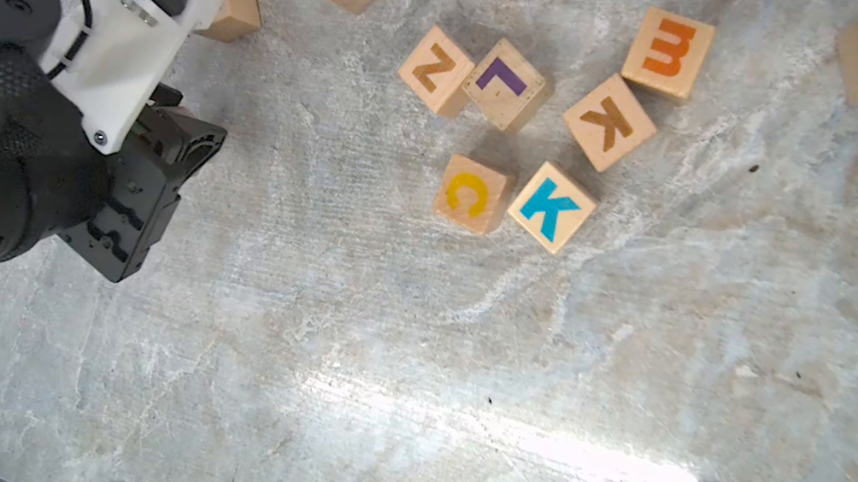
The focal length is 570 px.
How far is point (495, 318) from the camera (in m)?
0.305
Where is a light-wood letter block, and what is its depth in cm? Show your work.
Pixel: (436, 68)
Edge pixels: (415, 49), (467, 101)
Apparent span = √((467 − 415)² + (101 − 49)²) = 74 px
Real span ≈ 3.5 cm
Depth = focal length × real span ÷ apparent span = 570 × 3.5 ÷ 74 = 27.0 cm
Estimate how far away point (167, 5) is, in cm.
23.1
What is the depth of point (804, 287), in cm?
25.5
